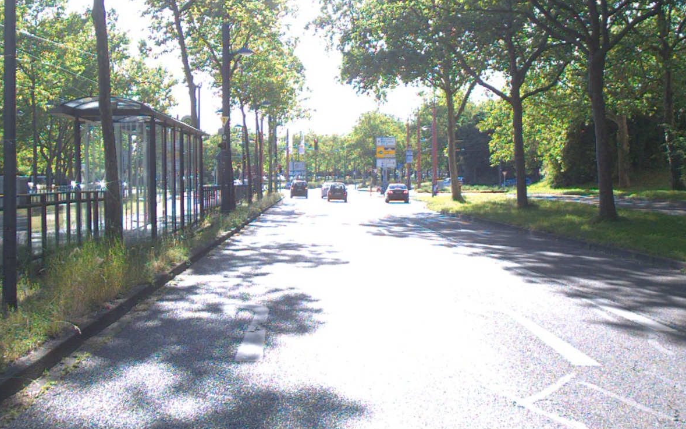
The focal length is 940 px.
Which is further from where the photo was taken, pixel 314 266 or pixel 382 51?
pixel 382 51

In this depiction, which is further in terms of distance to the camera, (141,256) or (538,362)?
(141,256)

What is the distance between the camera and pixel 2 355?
6958 millimetres

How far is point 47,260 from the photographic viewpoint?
12.9 meters

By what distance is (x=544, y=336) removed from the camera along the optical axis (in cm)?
948

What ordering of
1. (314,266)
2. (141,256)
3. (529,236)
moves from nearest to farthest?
(141,256)
(314,266)
(529,236)

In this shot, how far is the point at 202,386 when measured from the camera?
6.96m

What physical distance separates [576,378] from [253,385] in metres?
2.55

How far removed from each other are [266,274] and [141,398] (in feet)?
28.7

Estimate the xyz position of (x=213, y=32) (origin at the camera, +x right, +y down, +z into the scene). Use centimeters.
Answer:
(-571, -762, 4100)

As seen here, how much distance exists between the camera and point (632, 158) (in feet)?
213

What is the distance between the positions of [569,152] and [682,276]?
53.9m

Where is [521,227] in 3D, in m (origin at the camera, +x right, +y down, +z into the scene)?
(5.79, 0.39, 30.78)

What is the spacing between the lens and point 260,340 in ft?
29.5

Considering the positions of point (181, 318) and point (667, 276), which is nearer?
point (181, 318)

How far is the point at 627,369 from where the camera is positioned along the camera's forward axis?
26.3ft

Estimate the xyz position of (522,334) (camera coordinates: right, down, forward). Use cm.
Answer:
(181, 115, 957)

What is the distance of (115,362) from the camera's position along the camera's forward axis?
7.74 metres

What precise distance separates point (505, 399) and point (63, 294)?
5321 millimetres

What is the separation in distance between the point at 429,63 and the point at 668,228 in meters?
30.9

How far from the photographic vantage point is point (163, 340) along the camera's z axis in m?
8.91

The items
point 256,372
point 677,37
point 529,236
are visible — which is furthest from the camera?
point 677,37

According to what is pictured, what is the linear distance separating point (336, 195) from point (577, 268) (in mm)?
60575
